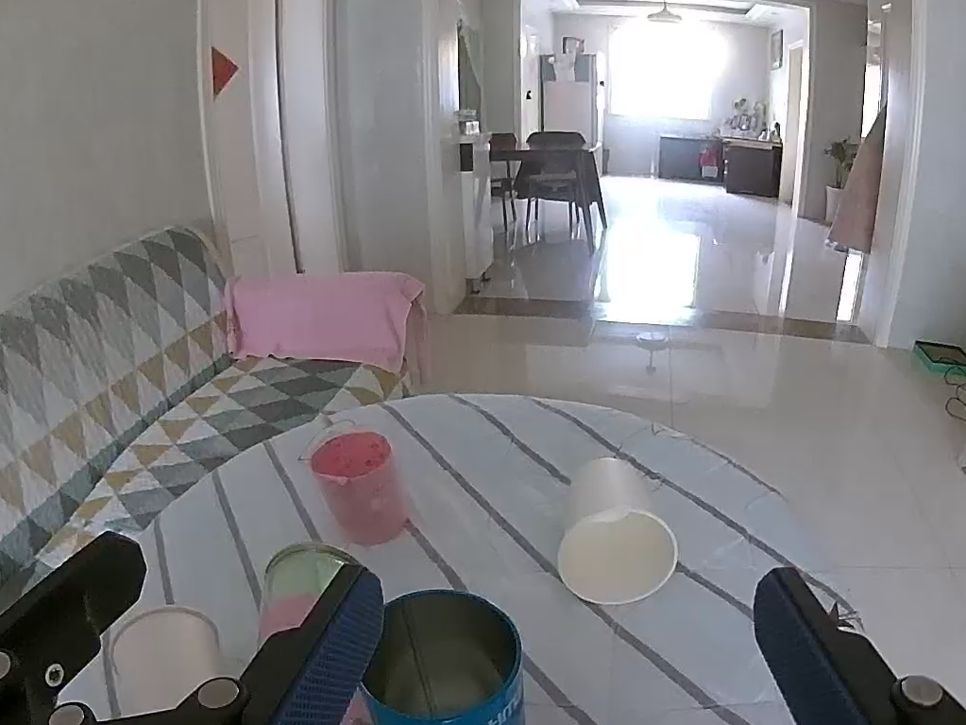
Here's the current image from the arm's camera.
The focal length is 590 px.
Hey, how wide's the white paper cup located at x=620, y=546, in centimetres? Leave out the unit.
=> 6.4
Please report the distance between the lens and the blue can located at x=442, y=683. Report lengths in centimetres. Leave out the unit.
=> 22.5
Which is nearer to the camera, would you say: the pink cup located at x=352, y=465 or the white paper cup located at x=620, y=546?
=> white paper cup
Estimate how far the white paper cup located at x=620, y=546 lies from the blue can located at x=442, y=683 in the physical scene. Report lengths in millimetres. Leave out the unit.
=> 148
